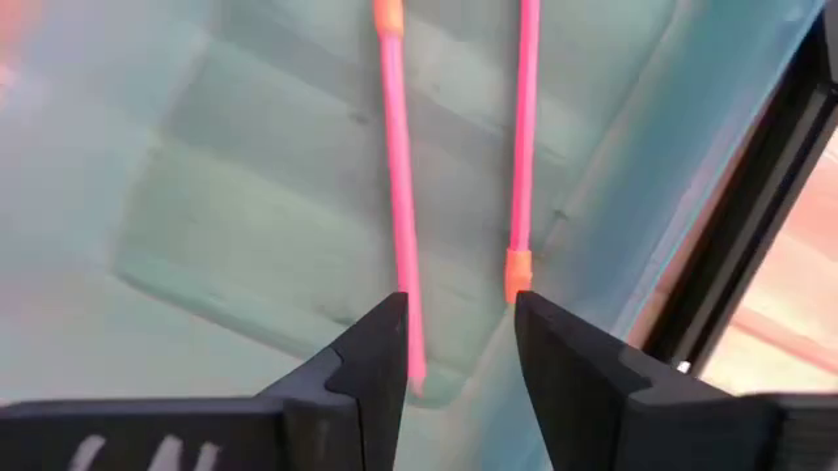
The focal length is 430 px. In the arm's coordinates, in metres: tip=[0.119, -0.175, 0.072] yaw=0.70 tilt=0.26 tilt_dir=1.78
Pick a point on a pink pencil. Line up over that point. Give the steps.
Pink pencil: pixel (406, 253)
Spot straight below the gripper: (425, 252)
Error right in the picture ≈ -0.009 m
Error up in the picture ≈ 0.000 m
Picture right, in the arm's axes = (cos(yaw), sin(yaw)) = (cos(0.70), sin(0.70)) = (0.765, 0.644)
Picture up, in the arm's axes = (-sin(yaw), cos(yaw)) = (-0.644, 0.765)
Move = error right × picture right + error up × picture up = -0.009 × (0.765, 0.644) + 0.000 × (-0.644, 0.765) = (-0.007, -0.006) m
Target = tip + move = (0.119, -0.175) + (-0.007, -0.006) = (0.112, -0.181) m
Distance to move = √((-0.007)² + (-0.006)²) = 0.009 m
Lined up before the move (within 0.02 m)? 0.009 < 0.02, so yes
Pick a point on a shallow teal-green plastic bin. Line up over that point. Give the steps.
Shallow teal-green plastic bin: pixel (197, 244)
Spot straight below the gripper: (425, 252)
Error right in the picture ≈ -0.098 m
Error up in the picture ≈ 0.007 m
Picture right, in the arm's axes = (cos(yaw), sin(yaw)) = (cos(0.70), sin(0.70)) = (0.765, 0.644)
Picture up, in the arm's axes = (-sin(yaw), cos(yaw)) = (-0.644, 0.765)
Move = error right × picture right + error up × picture up = -0.098 × (0.765, 0.644) + 0.007 × (-0.644, 0.765) = (-0.079, -0.058) m
Target = tip + move = (0.119, -0.175) + (-0.079, -0.058) = (0.040, -0.233) m
Distance to move = √((-0.079)² + (-0.058)²) = 0.098 m
Lined up before the move (within 0.02 m)? 0.098 ≥ 0.02, so no
